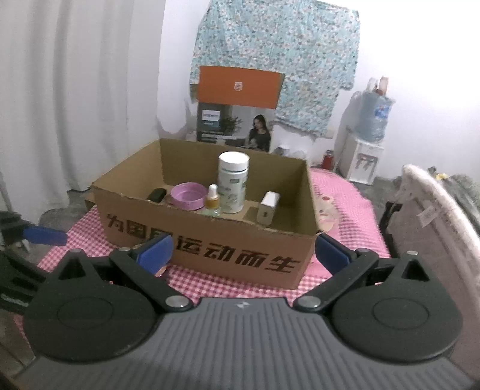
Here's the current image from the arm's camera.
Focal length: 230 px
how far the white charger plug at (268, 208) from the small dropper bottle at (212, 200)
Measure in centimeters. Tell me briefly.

approx 10.1cm

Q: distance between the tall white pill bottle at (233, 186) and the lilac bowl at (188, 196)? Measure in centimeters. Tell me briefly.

Around 10.1cm, point to point.

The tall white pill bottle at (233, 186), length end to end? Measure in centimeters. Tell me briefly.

Approximately 11.8cm.

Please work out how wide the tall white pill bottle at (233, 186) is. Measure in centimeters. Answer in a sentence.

That'd be about 5.2cm.

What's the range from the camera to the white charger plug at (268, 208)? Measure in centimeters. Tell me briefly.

Somewhere near 40.2cm.

